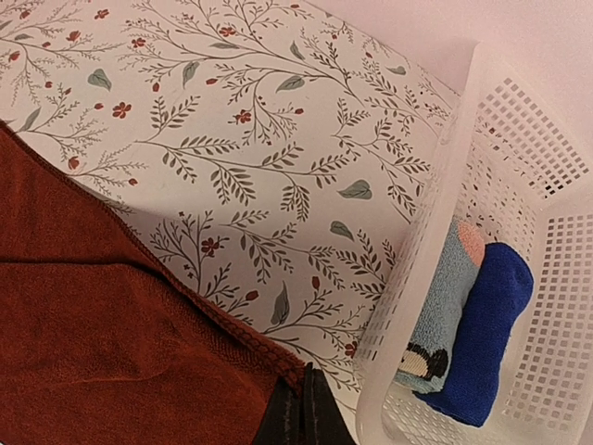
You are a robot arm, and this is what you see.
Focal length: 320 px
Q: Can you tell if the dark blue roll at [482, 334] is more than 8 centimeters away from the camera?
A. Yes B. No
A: A
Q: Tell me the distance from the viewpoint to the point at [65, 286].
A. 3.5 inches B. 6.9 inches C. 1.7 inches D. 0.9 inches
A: B
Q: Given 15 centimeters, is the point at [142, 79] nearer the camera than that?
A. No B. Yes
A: A
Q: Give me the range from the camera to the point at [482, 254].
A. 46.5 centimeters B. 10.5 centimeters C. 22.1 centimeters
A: C
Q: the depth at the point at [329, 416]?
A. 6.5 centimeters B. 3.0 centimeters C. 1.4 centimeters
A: A
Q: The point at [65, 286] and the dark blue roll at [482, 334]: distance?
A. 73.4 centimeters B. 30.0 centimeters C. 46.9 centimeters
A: B
